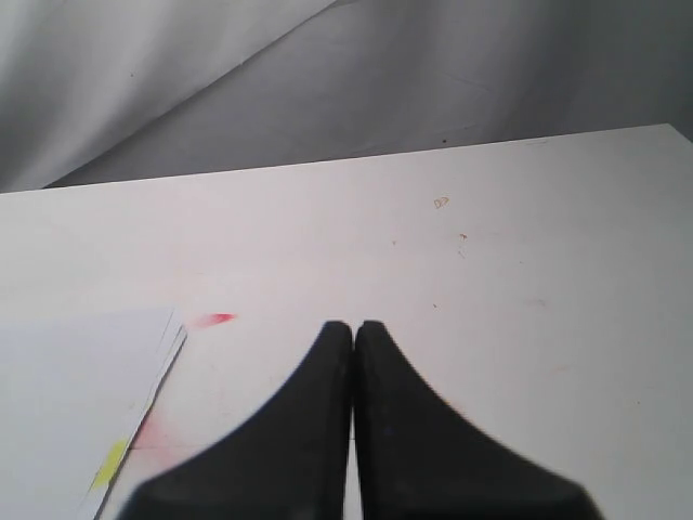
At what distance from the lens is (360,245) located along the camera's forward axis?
19.81 inches

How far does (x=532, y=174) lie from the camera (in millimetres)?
576

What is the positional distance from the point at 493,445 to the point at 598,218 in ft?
1.566

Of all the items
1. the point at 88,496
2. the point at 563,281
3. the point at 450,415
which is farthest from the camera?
the point at 563,281

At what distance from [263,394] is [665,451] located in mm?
243

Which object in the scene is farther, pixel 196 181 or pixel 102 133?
pixel 102 133

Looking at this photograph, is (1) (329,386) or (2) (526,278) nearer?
(1) (329,386)

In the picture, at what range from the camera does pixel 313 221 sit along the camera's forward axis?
548mm

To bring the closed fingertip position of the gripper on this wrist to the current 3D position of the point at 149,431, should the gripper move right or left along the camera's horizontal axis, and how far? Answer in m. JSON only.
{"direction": "left", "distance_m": 0.129}

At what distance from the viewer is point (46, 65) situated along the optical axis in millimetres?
875

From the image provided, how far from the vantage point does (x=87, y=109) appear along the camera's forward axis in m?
0.919

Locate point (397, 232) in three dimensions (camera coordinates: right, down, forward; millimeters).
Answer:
(50, -7, 513)

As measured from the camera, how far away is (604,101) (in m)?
0.910

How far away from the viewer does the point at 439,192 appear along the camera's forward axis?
0.568 meters

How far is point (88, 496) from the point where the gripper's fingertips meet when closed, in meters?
0.275

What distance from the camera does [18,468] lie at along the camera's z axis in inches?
13.31

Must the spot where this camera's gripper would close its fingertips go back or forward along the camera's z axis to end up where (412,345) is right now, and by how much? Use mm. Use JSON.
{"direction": "forward", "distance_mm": 268}

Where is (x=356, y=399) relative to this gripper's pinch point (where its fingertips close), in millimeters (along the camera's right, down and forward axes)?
(1, -3, -18)

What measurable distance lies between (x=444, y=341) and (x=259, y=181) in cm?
34.0

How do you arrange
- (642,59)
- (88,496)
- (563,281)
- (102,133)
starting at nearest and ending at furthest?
(88,496)
(563,281)
(642,59)
(102,133)

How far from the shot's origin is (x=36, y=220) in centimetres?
62.7

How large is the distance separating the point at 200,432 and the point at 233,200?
0.312 m

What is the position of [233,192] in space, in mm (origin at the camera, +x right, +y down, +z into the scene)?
(-131, -55, 624)

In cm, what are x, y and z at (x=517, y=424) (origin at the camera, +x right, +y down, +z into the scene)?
(10.3, 11.1, 32.3)

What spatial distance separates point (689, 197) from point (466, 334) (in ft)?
0.919

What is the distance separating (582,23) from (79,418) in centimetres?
86.5

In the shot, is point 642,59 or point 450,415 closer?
point 450,415
